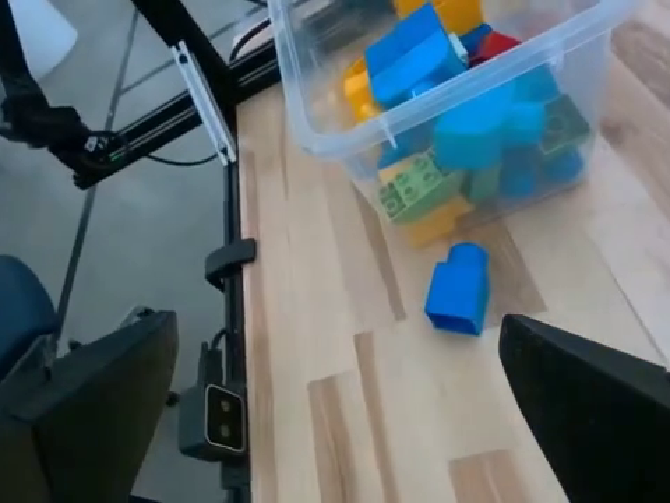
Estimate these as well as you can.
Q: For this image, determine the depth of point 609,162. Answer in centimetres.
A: ~34.2 centimetres.
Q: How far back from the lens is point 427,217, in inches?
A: ~13.3 inches.
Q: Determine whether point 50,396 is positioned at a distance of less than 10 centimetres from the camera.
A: Yes.
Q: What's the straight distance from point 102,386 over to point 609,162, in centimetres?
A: ~36.9 centimetres.
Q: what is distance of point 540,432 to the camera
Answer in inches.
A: ~3.8 inches.
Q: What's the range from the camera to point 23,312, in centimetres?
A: ~110.5 centimetres.
